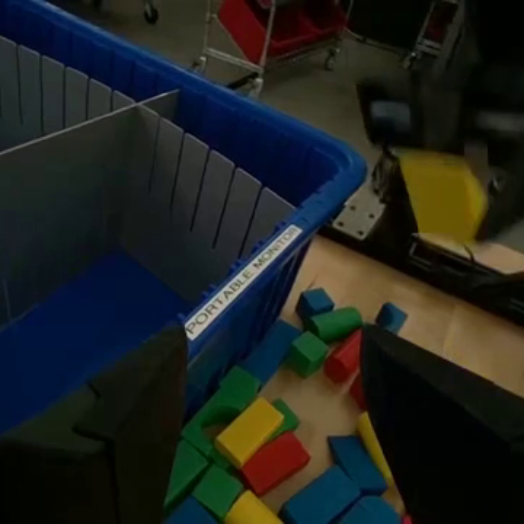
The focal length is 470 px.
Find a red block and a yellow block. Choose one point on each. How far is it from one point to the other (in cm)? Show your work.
Red block: pixel (281, 457), depth ≈ 39.9 cm
Yellow block: pixel (258, 421), depth ≈ 40.6 cm
Gap in the image plane ≈ 3.5 cm
Depth gap = 40.6 - 39.9 = 0.7 cm
Total distance = sqrt(gap in the image plane^2 + depth gap^2) = sqrt(3.5^2 + 0.7^2) = 3.6 cm
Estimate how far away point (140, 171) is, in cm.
48.7
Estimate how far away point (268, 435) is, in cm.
40.0
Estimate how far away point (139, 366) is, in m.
0.082
